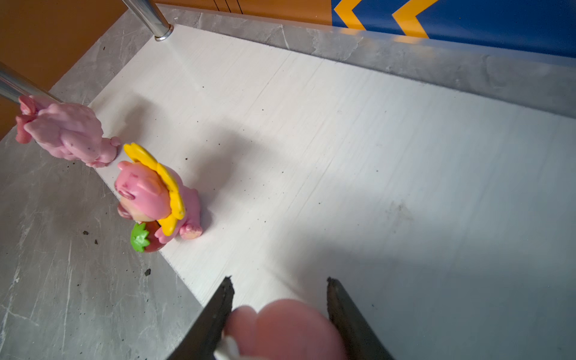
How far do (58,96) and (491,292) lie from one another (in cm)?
74.8

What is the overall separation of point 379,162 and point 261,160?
0.083 metres

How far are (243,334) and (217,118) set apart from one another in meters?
0.164

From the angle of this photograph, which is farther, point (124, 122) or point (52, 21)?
point (52, 21)

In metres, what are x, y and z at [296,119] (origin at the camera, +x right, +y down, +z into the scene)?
(0.012, -0.041, 0.162)

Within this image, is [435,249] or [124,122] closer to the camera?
[435,249]

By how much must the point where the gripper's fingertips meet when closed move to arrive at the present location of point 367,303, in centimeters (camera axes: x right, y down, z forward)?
(4.5, 1.2, 1.0)

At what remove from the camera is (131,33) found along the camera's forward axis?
484 millimetres

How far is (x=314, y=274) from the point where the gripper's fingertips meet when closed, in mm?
30

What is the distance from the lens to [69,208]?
303mm

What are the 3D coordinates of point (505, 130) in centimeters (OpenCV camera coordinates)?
(12.8, -2.3, 11.5)

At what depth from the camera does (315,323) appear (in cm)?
6.7

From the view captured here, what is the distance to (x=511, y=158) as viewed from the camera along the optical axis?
0.360 ft

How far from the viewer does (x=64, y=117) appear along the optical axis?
6.53 inches

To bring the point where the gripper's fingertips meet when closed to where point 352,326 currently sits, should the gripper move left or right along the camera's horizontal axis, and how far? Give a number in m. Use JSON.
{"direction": "right", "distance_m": 0.024}

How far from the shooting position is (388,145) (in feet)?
0.433

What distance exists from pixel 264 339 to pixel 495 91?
0.272 meters

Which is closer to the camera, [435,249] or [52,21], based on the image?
[435,249]

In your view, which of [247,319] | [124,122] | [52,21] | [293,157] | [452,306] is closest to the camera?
[247,319]

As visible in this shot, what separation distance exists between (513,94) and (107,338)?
0.453 m

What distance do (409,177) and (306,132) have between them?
74 mm

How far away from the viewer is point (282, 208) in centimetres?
13.7

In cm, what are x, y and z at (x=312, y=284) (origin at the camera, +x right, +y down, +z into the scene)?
(1.7, 5.9, 11.4)

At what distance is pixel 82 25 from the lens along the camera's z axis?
52.2cm

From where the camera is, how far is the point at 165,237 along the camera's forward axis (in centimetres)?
13.1

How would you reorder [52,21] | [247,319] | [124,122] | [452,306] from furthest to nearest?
[52,21]
[124,122]
[452,306]
[247,319]

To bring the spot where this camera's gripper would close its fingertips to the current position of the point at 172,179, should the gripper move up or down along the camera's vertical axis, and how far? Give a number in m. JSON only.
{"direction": "up", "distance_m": 0.048}
